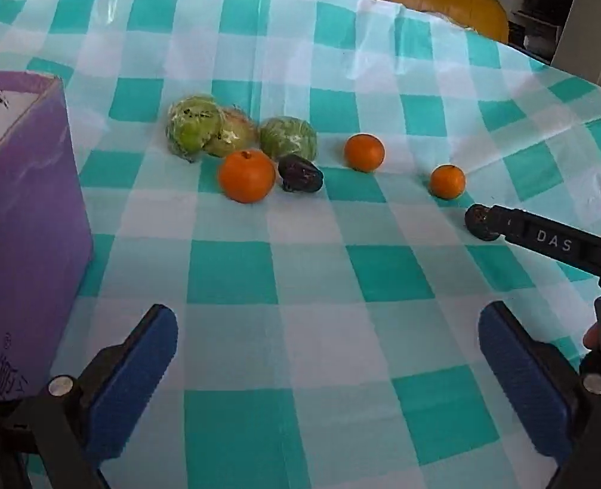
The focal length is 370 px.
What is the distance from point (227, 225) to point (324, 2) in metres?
0.311

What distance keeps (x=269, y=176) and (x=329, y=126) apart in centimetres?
14.7

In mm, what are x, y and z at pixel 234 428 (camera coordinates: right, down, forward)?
(-34, 92, 166)

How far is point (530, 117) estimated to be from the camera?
1.226 ft

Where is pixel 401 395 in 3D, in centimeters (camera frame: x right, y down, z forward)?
(5.6, 8.7, 19.3)

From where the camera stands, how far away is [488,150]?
38.4 cm

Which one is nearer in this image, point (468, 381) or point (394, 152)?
point (468, 381)

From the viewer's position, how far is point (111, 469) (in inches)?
5.28

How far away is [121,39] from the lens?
34.4 cm

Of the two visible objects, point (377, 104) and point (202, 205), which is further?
point (377, 104)

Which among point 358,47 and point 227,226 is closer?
point 227,226

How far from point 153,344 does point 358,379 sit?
133 mm

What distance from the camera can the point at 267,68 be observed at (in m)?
0.383

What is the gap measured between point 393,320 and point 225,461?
5.46 inches

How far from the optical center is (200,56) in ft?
1.204

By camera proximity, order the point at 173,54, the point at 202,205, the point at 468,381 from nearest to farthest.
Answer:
1. the point at 468,381
2. the point at 202,205
3. the point at 173,54

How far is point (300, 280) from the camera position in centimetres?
24.9

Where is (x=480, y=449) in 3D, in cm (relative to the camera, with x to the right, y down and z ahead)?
(9.8, 12.0, 16.9)

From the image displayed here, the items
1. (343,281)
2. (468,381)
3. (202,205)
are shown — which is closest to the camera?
(468,381)

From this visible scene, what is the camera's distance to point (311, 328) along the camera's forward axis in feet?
0.721

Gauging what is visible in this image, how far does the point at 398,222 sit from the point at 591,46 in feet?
7.380

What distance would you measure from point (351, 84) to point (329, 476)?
1.319 ft

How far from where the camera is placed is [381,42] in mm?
411
